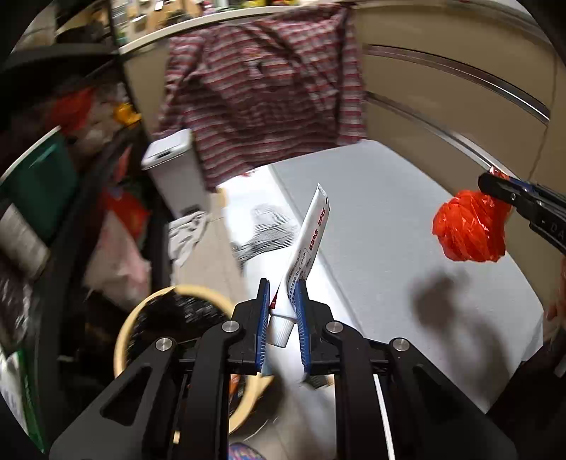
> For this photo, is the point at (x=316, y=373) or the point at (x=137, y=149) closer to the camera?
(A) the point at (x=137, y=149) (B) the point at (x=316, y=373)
B
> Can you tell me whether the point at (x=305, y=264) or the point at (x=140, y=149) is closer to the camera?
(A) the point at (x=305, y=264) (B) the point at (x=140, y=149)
A
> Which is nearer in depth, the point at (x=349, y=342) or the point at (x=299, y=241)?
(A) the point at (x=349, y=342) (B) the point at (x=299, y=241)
A
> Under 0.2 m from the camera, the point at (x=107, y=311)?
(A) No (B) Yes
A
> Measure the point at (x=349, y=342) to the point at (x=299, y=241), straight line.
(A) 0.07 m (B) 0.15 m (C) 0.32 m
A
